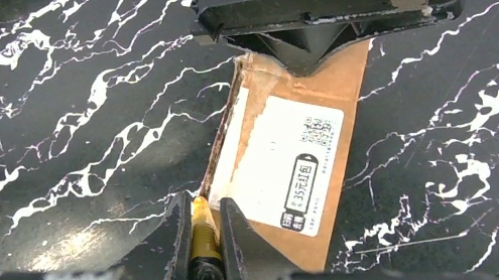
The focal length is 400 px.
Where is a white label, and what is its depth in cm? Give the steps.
Pixel: (278, 184)
Opposite edges: (262, 221), (289, 101)
Span in pixels = √((289 - 262)² + (221 - 101)²) = 123 px
Actual span ≈ 7.3 cm
Depth = focal length · actual span / span in pixels = 400 · 7.3 / 123 = 23.7 cm
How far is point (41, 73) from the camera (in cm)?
34.4
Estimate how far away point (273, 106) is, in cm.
23.5
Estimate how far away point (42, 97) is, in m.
0.338
